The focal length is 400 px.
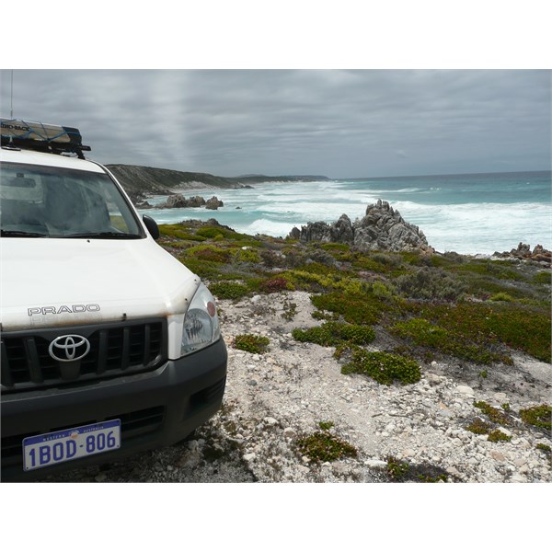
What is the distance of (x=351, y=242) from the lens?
123 feet

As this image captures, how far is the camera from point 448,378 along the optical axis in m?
6.03

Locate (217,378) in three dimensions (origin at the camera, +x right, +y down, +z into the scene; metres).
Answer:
(-0.46, 0.80, 3.08)

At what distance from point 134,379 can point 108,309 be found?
0.50 m

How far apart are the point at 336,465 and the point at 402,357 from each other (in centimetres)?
295

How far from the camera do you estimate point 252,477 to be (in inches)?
143

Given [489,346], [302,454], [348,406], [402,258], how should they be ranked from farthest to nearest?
1. [402,258]
2. [489,346]
3. [348,406]
4. [302,454]

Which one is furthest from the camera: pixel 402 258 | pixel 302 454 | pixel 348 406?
pixel 402 258

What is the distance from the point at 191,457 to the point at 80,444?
1486 mm

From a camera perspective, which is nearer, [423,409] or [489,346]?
[423,409]

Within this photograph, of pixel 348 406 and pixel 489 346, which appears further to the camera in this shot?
pixel 489 346

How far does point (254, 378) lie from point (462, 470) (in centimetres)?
273

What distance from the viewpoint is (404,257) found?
23.3 m

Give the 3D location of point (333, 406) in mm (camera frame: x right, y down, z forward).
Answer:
(728, 1647, 5000)

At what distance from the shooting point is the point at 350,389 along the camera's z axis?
5461 millimetres

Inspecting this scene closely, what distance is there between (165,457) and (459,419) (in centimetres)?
355

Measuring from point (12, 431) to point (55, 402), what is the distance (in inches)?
10.1

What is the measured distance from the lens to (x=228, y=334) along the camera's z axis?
23.2ft

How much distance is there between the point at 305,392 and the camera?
5262 millimetres

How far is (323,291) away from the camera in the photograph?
10477 mm

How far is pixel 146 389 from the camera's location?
2643mm

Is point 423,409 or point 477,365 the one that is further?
point 477,365

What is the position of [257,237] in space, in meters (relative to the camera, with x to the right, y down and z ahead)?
(-1.53, -3.10, 32.03)
